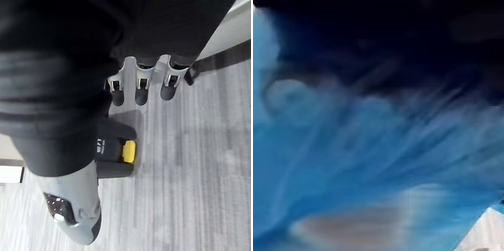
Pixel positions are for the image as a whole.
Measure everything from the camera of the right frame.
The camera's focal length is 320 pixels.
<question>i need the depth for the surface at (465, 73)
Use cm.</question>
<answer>Estimated at 8.2 cm.</answer>
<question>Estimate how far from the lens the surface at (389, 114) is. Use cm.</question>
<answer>I'd estimate 7.8 cm.</answer>
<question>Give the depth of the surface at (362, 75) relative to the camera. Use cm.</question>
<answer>The surface at (362, 75) sits about 8.9 cm away.</answer>
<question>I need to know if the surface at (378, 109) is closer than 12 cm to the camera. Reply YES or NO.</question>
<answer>YES.</answer>
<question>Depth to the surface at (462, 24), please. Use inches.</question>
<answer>That's 2.6 in.</answer>
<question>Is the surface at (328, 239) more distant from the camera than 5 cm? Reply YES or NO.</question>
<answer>YES.</answer>
